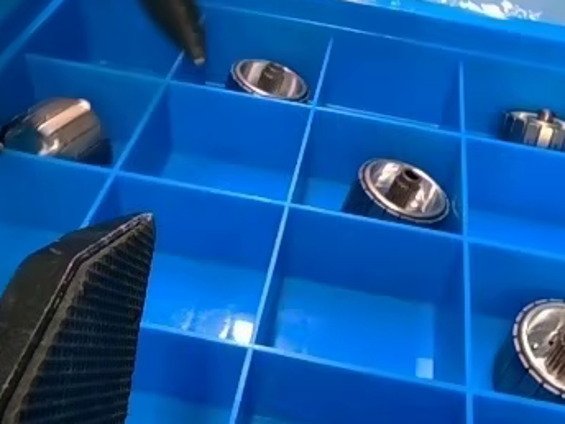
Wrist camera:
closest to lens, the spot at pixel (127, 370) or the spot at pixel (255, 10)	spot at pixel (127, 370)
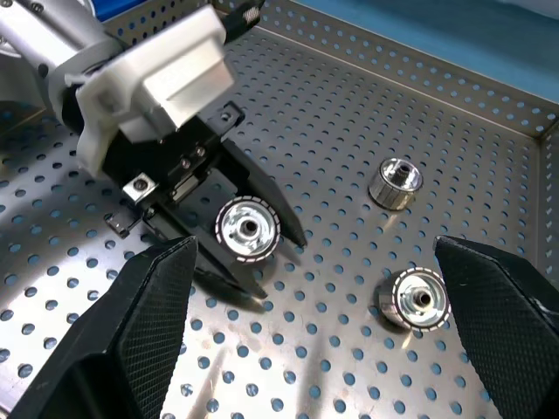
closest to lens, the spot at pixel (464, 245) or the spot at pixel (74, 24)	spot at pixel (464, 245)
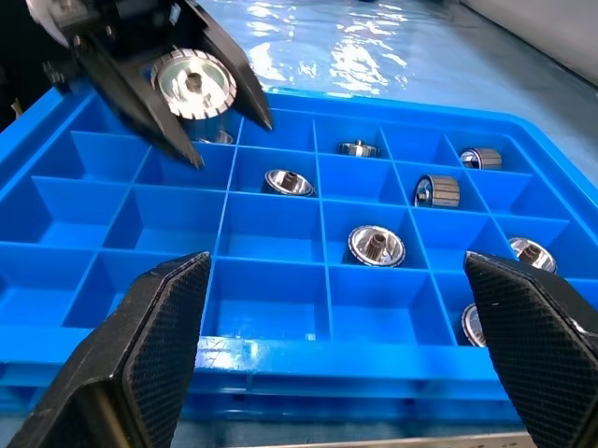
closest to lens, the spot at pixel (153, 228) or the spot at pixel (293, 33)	spot at pixel (153, 228)
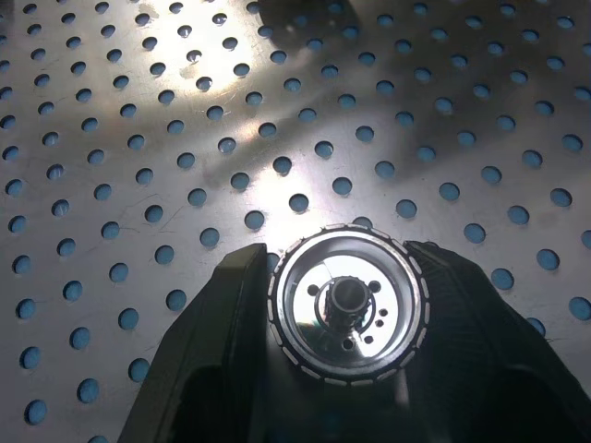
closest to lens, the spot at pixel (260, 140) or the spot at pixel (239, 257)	spot at pixel (239, 257)
